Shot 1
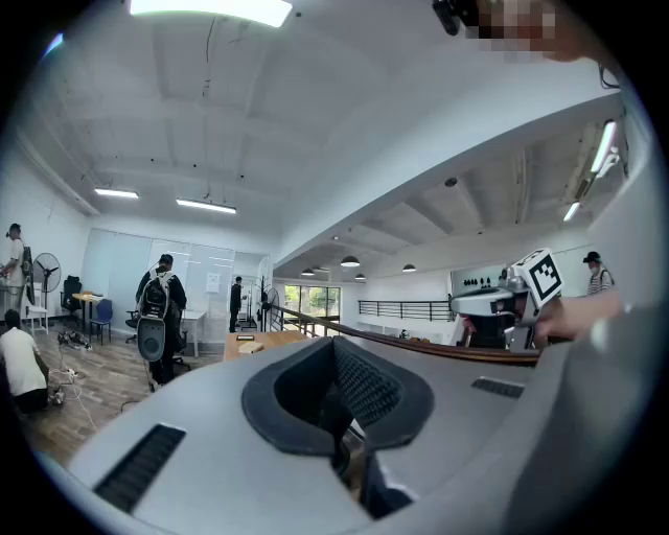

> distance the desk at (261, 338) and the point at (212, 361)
1.71 m
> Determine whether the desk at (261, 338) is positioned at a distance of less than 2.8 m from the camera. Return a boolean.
true
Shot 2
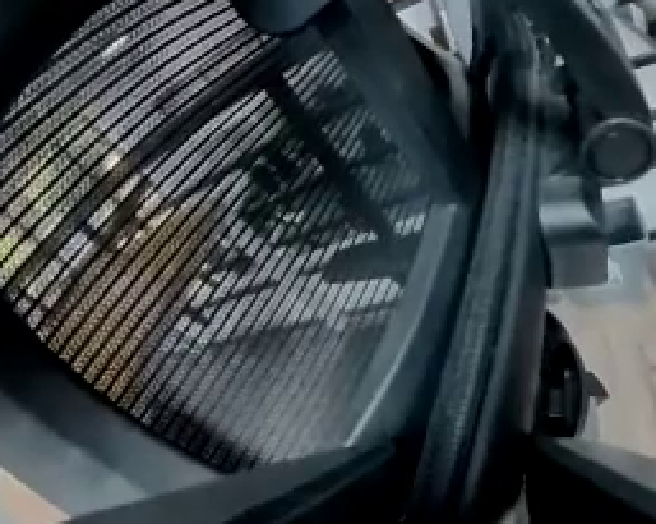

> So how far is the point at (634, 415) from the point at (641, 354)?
0.18 m
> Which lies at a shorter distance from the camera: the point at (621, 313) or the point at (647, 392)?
the point at (647, 392)
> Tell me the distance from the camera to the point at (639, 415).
0.71 m
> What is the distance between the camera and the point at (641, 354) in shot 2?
0.79 m
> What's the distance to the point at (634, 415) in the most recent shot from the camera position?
0.72 m
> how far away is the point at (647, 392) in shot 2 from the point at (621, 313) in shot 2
0.26 m
